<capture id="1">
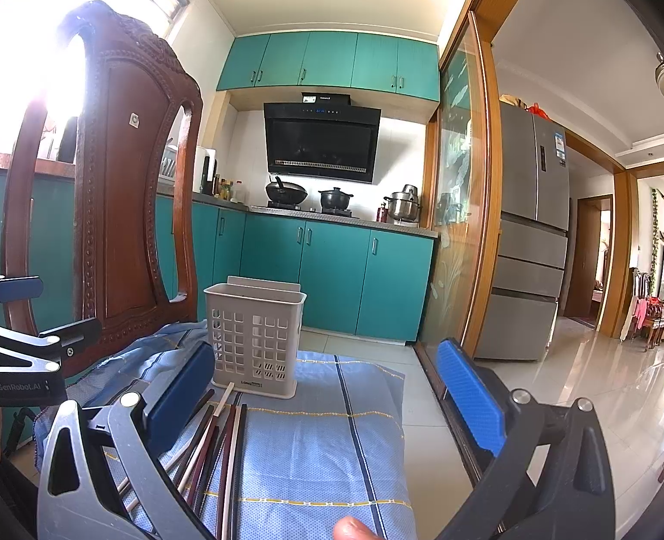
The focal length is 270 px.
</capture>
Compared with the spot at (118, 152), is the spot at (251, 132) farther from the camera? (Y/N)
Y

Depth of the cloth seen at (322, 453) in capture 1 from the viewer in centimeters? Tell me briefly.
27 centimetres.

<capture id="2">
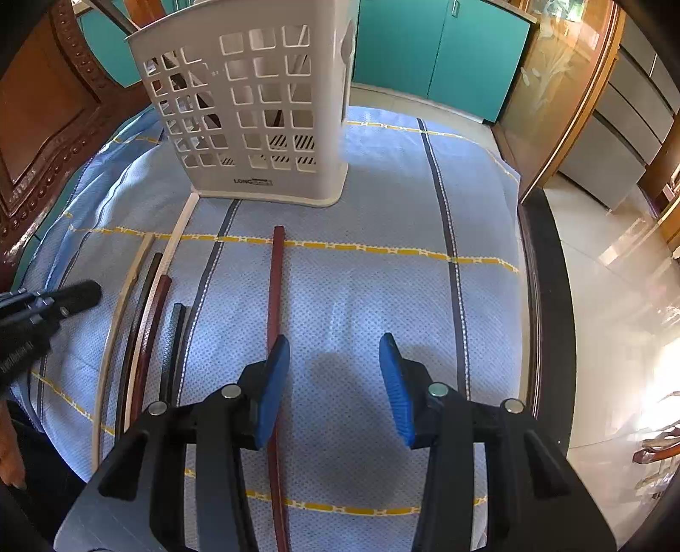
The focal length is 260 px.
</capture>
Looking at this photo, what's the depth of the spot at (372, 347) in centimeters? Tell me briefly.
About 15 centimetres.

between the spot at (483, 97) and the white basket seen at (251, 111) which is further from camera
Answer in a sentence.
I'd go with the spot at (483, 97).

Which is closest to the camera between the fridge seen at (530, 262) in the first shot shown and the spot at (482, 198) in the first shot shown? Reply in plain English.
Going with the spot at (482, 198) in the first shot shown.

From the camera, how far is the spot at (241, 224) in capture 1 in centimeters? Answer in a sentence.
Its depth is about 165 centimetres.

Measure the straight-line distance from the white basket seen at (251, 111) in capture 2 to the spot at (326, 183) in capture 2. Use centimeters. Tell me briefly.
approx 8 centimetres

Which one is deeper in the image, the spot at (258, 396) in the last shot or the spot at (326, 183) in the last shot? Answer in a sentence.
It's the spot at (326, 183) in the last shot.

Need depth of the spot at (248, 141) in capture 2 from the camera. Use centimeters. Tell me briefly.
About 15 centimetres.

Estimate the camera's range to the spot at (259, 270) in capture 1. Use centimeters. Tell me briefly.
Around 175 centimetres.

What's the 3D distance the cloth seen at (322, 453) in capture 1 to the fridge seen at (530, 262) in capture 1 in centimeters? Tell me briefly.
About 177 centimetres, straight-line.

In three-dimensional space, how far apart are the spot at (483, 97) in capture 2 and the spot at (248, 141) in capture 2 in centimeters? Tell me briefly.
Close to 151 centimetres.

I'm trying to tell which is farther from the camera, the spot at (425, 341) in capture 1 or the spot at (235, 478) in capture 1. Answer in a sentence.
The spot at (425, 341) in capture 1 is the more distant one.

